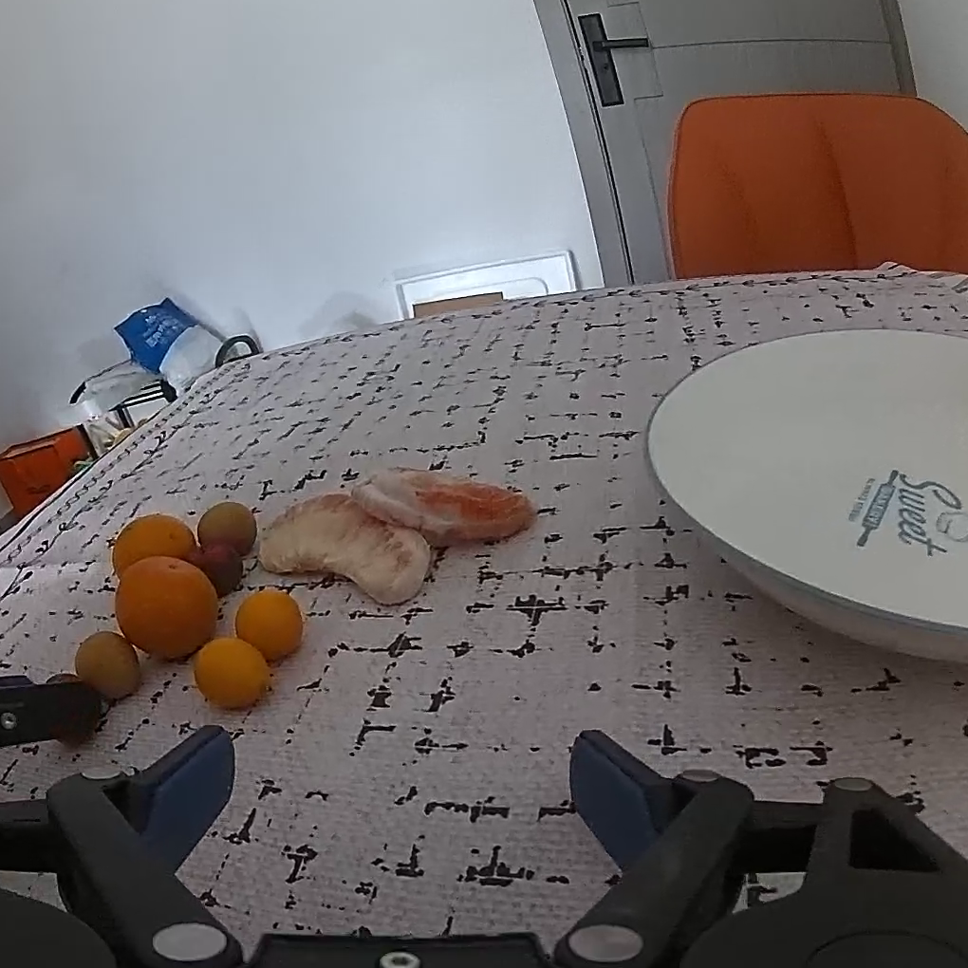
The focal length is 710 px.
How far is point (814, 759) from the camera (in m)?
0.151
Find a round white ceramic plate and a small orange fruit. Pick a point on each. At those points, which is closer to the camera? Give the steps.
Round white ceramic plate: pixel (940, 497), depth ~ 20.4 cm
Small orange fruit: pixel (166, 600), depth ~ 25.3 cm
Comparison: 20.4 < 25.3
Answer: round white ceramic plate
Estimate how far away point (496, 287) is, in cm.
168.7
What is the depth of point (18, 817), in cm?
7.8
